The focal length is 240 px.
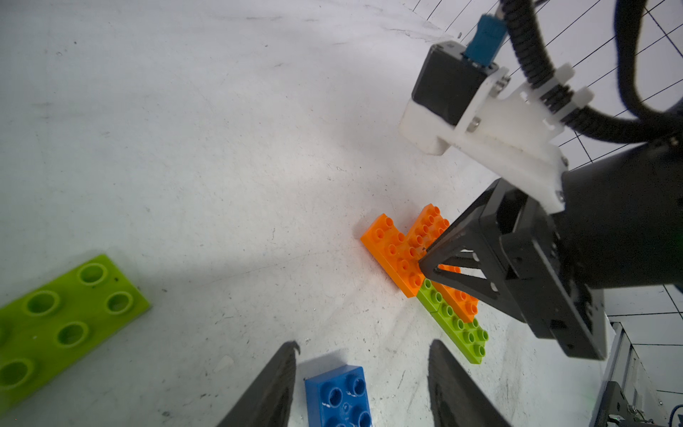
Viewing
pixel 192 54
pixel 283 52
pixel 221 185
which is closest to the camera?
pixel 221 185

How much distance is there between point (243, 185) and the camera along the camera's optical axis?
0.167 meters

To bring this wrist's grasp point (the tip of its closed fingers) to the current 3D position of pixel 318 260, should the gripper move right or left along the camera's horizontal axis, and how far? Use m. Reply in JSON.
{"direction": "left", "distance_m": 0.023}

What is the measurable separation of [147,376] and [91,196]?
0.089 metres

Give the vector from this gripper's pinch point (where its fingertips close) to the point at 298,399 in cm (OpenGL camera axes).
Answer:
(-3.0, -5.1, -4.5)

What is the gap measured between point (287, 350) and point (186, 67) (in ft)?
0.653

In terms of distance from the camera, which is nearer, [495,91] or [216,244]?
[495,91]

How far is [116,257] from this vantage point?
4.71 inches

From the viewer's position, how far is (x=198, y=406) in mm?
116

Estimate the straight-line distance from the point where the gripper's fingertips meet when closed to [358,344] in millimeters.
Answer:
85

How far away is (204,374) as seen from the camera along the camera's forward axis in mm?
122

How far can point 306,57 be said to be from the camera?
0.839ft

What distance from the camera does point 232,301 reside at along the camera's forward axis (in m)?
0.139

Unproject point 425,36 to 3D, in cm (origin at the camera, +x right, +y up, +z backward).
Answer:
(15.5, 33.9, -48.8)

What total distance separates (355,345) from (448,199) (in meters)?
0.213

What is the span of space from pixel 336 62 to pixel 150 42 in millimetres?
177

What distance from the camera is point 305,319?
158mm

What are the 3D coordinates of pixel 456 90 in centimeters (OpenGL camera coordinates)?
(5.1, 5.5, -11.4)

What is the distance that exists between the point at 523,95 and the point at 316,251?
0.147 metres

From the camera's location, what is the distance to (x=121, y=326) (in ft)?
0.346

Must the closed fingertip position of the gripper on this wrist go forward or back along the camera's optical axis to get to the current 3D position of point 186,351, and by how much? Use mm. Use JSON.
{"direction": "forward", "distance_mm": 26}

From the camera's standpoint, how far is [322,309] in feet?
0.547

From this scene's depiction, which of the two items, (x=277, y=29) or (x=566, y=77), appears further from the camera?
(x=277, y=29)

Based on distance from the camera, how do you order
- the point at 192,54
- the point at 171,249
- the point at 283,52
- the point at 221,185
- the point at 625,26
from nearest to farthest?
the point at 625,26 < the point at 171,249 < the point at 221,185 < the point at 192,54 < the point at 283,52

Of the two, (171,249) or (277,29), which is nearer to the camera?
(171,249)

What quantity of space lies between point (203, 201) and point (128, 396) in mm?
94

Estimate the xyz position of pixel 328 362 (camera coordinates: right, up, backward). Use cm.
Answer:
(-1.4, -9.1, -15.6)
